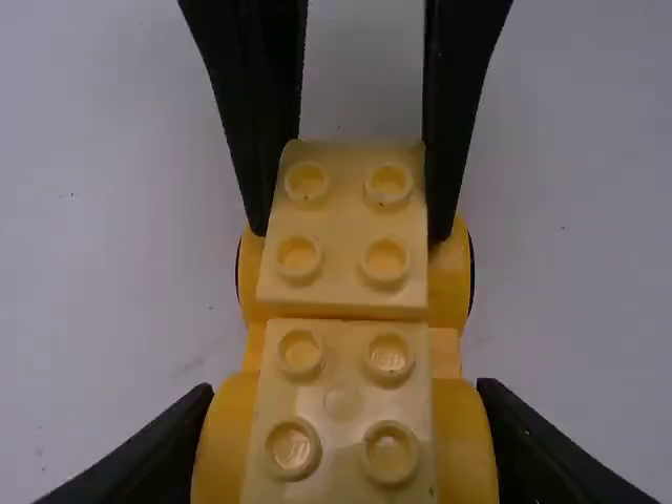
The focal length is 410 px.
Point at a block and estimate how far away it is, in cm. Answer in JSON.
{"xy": [341, 435], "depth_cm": 7.1}
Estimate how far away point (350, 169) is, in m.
0.091
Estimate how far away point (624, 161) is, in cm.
14.9
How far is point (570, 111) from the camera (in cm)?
16.4
